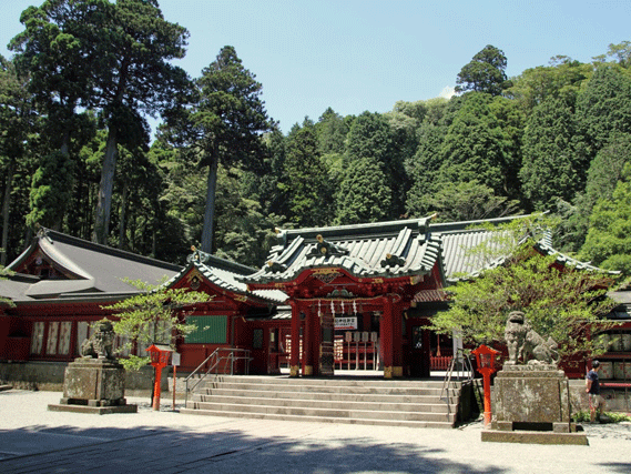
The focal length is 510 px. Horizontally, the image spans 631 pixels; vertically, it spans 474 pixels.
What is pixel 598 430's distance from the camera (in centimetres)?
1087

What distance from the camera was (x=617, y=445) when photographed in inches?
345

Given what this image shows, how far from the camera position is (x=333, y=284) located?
1513 cm

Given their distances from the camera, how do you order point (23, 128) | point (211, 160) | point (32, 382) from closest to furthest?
point (32, 382), point (23, 128), point (211, 160)

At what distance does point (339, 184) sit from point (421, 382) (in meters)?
36.9

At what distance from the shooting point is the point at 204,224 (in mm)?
40400

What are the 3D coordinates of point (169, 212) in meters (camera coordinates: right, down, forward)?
(-11.84, -1.97, 41.68)

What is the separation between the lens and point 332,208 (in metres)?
48.9

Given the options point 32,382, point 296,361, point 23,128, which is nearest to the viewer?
point 296,361

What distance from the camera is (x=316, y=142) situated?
52.7 meters

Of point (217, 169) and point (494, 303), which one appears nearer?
point (494, 303)

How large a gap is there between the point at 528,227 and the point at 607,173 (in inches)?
1003

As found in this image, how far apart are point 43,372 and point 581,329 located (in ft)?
60.0

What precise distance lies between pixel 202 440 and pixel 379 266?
23.4 feet

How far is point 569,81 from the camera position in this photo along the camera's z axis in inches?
2170

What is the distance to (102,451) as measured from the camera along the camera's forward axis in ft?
27.1

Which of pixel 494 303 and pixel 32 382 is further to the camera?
pixel 32 382

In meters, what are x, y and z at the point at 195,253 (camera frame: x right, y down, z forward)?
(-4.10, 0.57, 17.64)

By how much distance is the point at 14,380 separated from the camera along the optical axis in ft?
64.6

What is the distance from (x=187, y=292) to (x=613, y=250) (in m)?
21.9

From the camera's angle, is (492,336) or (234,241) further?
(234,241)

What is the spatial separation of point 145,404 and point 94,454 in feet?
25.4

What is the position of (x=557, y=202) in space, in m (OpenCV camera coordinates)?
(18.55, -2.64, 38.62)
